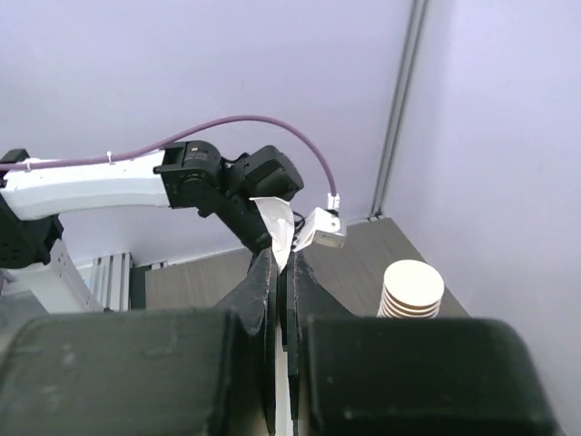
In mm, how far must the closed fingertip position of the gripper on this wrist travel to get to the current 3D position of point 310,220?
334

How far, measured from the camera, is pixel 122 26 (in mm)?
618

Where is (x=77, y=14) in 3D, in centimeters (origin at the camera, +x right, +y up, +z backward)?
(-36.0, 34.0, -59.0)

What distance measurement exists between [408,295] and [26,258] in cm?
51.6

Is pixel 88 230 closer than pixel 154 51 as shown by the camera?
No

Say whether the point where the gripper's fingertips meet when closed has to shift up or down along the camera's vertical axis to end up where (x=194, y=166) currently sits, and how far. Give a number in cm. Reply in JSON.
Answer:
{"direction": "up", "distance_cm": 7.6}

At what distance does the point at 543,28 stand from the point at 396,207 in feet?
1.836

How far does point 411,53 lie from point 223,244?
689 millimetres

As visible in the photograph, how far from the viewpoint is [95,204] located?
1.391 ft

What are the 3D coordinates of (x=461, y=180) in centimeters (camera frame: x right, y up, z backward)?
(35.8, 7.9, -74.6)

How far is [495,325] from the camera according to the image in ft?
0.113

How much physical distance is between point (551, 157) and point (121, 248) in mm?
954

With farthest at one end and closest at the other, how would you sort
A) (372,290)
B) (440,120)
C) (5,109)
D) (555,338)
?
1. (372,290)
2. (440,120)
3. (5,109)
4. (555,338)

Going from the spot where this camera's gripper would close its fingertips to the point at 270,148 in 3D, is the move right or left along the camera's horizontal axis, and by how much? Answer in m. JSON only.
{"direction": "left", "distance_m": 0.024}

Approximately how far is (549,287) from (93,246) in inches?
39.10

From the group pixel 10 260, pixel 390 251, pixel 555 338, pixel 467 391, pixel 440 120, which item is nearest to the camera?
pixel 467 391

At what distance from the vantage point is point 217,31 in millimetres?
667

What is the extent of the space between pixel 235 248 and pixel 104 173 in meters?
0.597

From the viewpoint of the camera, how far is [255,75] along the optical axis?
0.742 meters

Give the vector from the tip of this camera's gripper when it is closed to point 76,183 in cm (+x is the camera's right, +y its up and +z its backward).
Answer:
(-24.4, 5.7, -25.5)

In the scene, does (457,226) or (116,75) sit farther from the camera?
(457,226)

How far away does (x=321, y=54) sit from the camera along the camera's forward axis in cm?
75.4

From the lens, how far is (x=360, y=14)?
0.723 meters

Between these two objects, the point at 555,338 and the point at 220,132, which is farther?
the point at 220,132

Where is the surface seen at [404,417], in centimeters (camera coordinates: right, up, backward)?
(0.9, -1.7, -2.9)

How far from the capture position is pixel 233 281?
2.873 feet

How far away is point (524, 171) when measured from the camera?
0.599m
